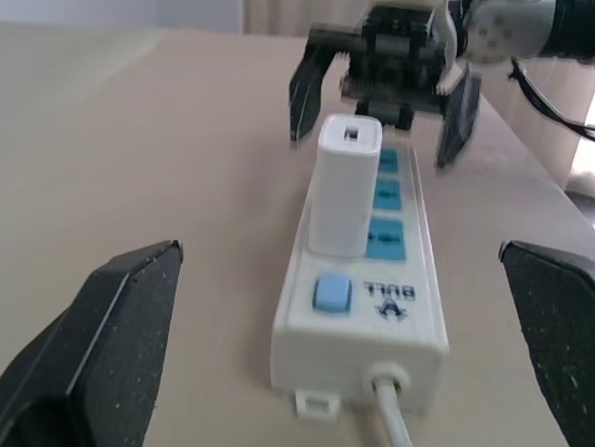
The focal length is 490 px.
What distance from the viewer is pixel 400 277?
0.607 feet

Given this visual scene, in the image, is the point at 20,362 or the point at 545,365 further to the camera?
the point at 545,365

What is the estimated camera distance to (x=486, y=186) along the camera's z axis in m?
0.340

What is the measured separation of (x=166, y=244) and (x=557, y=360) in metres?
0.073

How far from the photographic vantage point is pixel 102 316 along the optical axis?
6.8 centimetres

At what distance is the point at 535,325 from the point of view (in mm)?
90

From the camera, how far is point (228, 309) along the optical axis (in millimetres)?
218

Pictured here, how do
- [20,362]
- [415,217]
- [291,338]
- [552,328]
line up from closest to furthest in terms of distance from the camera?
[20,362]
[552,328]
[291,338]
[415,217]

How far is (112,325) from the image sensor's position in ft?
0.223

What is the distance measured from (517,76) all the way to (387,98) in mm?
150

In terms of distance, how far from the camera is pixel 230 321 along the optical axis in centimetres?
21.2

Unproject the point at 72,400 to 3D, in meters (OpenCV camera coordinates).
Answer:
(-0.027, 0.021, 0.059)

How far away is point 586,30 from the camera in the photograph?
1.032 feet

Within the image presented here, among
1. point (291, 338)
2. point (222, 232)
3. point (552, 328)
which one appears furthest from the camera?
point (222, 232)

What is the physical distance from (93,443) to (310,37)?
0.250 meters

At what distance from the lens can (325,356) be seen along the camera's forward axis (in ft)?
0.550

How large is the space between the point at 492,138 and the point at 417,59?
17.9 centimetres

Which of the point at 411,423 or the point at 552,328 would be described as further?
the point at 411,423

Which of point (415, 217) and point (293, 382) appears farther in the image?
point (415, 217)

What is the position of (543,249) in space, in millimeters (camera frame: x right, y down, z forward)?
(46, 5, 91)

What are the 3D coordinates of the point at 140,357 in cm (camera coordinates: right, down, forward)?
(-2.5, 2.1, 7.8)

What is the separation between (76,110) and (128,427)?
16.43 inches

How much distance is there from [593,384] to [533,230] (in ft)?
0.788
